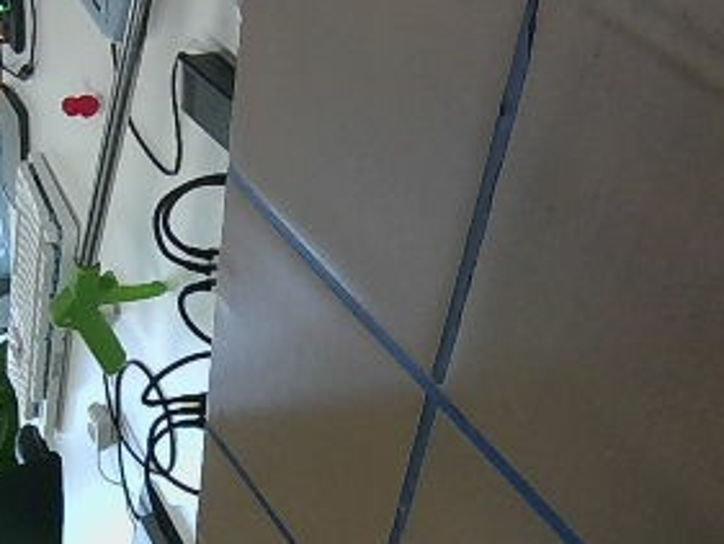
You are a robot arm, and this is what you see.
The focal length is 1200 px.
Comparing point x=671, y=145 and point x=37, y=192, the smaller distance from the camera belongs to point x=671, y=145.
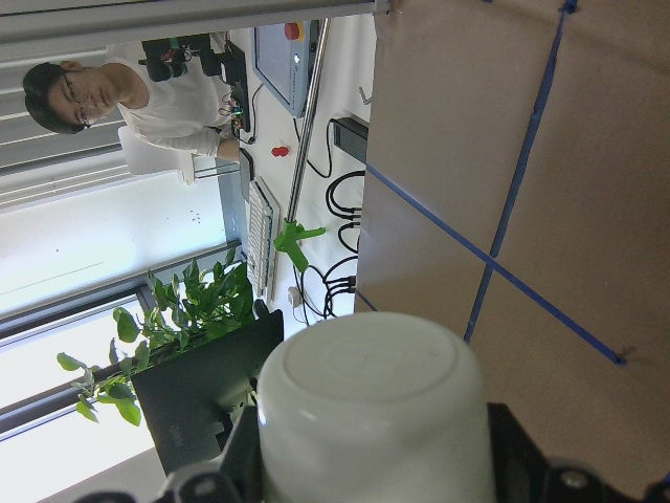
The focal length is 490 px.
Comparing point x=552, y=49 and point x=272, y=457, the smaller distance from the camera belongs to point x=272, y=457.
